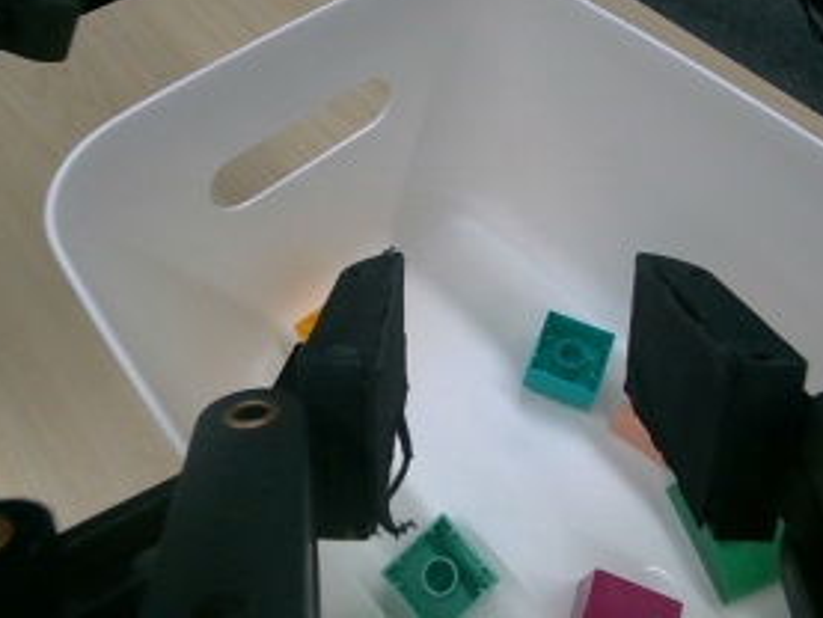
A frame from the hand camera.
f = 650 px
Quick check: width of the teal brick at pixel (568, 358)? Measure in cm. 3.2 cm.
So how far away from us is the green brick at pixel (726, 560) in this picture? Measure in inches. 9.8 in.
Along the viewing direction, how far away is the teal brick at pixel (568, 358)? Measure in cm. 29.6 cm.
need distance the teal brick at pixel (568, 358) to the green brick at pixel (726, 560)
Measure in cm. 10.1 cm.
